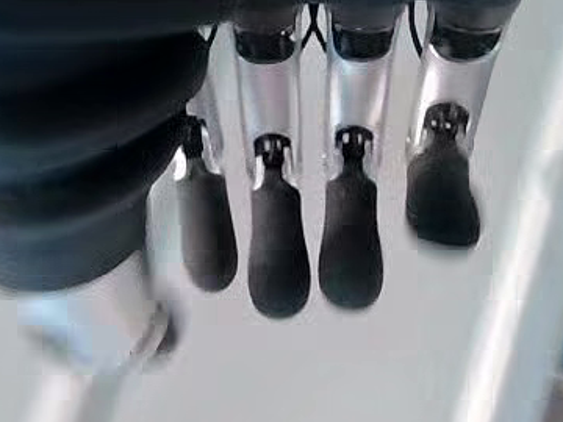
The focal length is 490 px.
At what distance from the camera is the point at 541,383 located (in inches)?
6.17

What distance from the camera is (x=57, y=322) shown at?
124 mm

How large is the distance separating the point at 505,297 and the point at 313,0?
0.122 metres

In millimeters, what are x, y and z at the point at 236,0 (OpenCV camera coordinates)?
(-6, -26, 64)

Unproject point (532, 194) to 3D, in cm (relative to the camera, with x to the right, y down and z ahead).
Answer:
(8.3, -0.5, 16.3)

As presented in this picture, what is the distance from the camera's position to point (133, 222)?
0.105 m

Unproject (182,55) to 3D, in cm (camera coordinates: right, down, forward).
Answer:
(-1.2, -1.9, 6.3)

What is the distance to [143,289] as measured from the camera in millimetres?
139

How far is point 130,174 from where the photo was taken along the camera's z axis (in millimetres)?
68

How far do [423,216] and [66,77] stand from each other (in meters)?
0.086

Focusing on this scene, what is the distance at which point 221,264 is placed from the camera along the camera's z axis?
5.18 inches

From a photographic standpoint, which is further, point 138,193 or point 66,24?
point 138,193

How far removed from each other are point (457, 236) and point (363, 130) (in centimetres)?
4.3

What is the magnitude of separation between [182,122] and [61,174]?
21mm

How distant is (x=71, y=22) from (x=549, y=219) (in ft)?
0.505

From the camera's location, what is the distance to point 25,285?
0.345 feet

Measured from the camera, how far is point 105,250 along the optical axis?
4.27 inches

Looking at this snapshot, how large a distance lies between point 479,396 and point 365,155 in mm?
89

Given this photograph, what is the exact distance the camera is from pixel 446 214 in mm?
114

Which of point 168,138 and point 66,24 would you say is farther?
point 168,138
